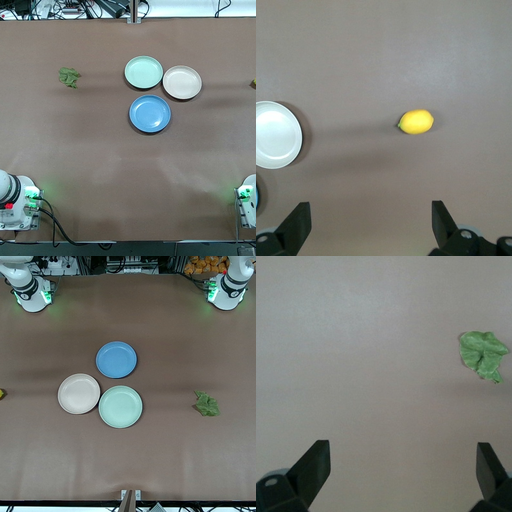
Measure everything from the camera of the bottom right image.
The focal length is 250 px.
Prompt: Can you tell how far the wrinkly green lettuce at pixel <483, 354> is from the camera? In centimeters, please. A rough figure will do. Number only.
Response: 59

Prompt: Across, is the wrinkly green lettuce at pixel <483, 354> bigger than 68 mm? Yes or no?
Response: yes

